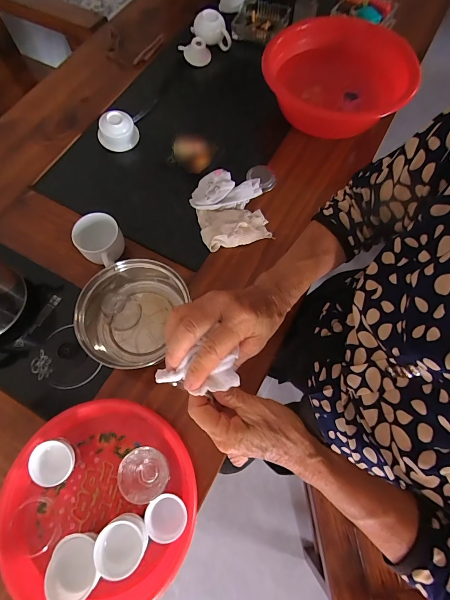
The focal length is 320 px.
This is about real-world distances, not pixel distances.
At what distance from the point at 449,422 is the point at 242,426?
160 mm

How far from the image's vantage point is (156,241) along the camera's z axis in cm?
61.2

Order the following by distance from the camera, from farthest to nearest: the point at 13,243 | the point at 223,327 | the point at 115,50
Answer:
the point at 115,50, the point at 13,243, the point at 223,327

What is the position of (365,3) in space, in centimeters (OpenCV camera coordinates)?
(31.9, -67.5, 72.7)

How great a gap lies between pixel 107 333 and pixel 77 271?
15.1cm

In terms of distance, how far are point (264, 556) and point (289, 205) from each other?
105.5 centimetres

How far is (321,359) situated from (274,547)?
91.4 cm

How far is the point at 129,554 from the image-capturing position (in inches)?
14.57

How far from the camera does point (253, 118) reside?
76.4 centimetres

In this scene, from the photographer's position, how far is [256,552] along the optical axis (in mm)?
994

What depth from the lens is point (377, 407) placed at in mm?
314

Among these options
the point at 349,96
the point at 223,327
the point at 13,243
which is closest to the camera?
the point at 223,327

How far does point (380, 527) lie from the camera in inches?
10.42

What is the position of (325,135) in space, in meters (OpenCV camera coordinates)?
(0.209, -0.341, 0.663)

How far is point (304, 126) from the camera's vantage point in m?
0.648

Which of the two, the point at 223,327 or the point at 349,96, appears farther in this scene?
the point at 349,96

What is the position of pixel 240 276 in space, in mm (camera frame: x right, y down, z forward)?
(28, -43, 574)

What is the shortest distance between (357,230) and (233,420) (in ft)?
0.812

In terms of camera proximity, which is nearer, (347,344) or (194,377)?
(194,377)

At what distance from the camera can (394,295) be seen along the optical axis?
0.286 metres

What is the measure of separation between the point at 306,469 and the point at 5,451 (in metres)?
0.441

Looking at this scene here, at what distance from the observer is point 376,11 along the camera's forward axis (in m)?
0.728

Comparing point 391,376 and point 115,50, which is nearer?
point 391,376
